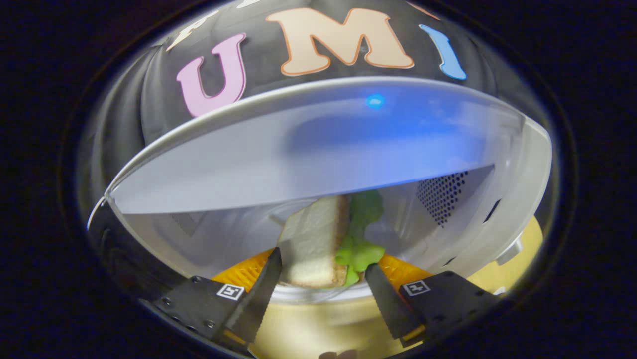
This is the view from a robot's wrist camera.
**Which of these two is further from the camera: the spot at 258,74, the spot at 273,251?**
the spot at 258,74

**Depth of the spot at 271,261 from the viewer?**
around 11.2 centimetres

**how far between the spot at 398,266 and the spot at 271,261**
around 10.1 centimetres

**How far is it from the spot at 372,67 over to the spot at 200,244?**
around 54.0 centimetres

**depth check: the spot at 372,67 vs the spot at 241,282, which is farther**
the spot at 372,67

**If I'm looking through this camera, how far away is the spot at 200,244?**
around 14.7 centimetres

**From this vantage point, how far off is the spot at 398,266?**
around 9.7 centimetres

